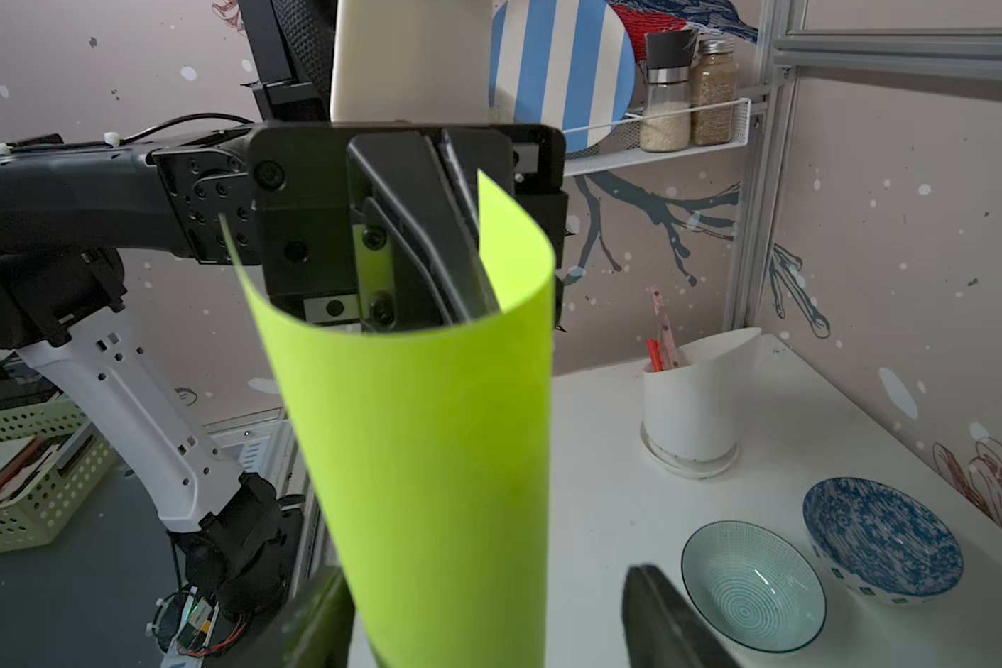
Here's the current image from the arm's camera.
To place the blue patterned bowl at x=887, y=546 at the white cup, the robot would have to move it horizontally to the left in the image.
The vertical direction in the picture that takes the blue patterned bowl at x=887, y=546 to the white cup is up.
